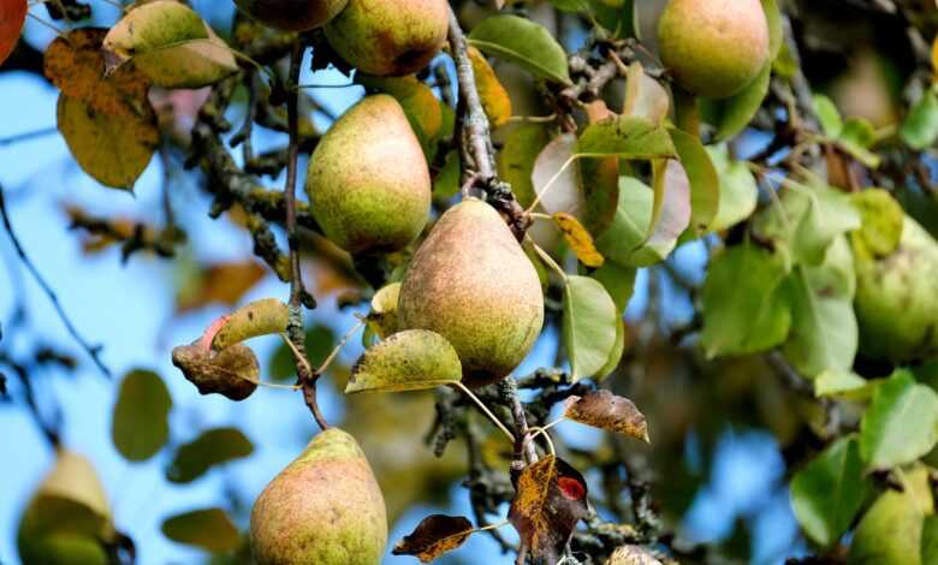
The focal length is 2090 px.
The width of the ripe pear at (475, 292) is 61 mm.
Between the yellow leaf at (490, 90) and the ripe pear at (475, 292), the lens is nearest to the ripe pear.
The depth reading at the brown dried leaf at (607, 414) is 905 mm.
